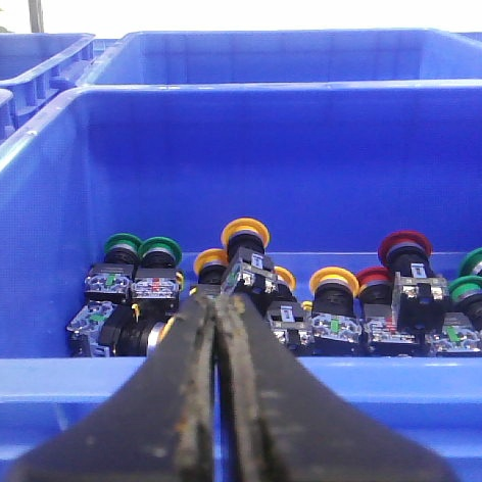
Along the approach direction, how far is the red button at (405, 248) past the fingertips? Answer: ~9.7 inches.
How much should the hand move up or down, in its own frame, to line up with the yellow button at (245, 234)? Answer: Down 3.2 inches.
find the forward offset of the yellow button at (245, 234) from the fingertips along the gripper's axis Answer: ~10.7 inches.
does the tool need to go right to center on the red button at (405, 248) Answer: Yes.
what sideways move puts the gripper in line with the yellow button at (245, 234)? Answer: Right 1.2 inches.
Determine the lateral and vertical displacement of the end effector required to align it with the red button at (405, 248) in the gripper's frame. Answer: Right 5.8 inches; down 3.3 inches.
